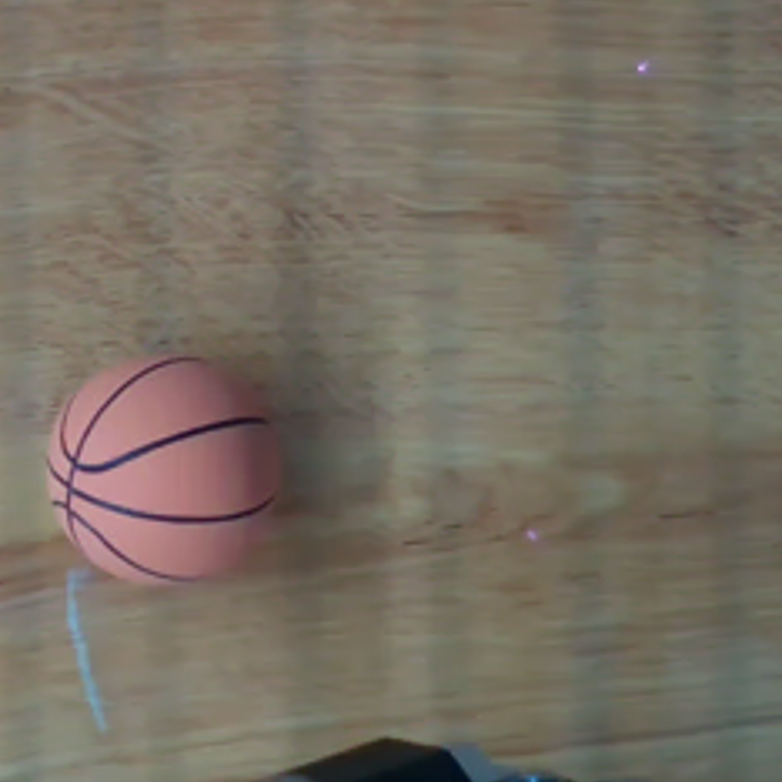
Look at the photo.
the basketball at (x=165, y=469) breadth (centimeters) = 5.8
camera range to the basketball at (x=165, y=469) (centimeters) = 36.6
